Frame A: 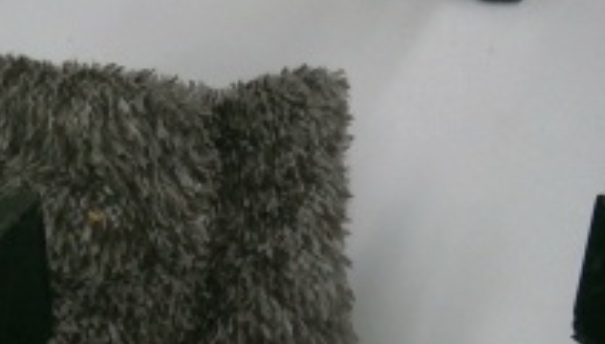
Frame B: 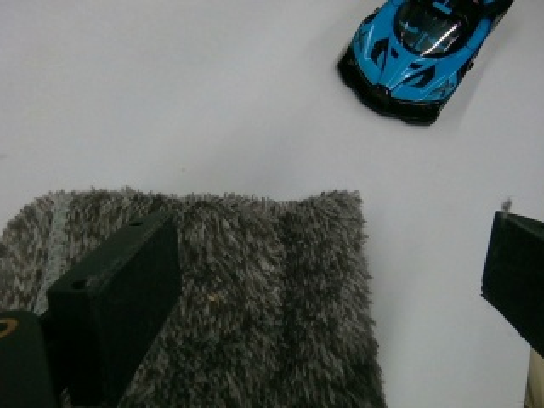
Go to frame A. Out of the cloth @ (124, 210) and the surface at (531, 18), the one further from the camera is the surface at (531, 18).
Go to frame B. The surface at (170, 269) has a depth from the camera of 8.8 centimetres.
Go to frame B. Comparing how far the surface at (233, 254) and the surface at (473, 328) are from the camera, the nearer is the surface at (233, 254).
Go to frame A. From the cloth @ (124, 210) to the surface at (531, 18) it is 16.1 centimetres.
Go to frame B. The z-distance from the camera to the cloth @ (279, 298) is 14.1 centimetres.
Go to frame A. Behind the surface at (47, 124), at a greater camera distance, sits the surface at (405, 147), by 5.5 centimetres.
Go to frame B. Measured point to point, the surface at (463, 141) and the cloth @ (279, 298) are 14.8 centimetres apart.
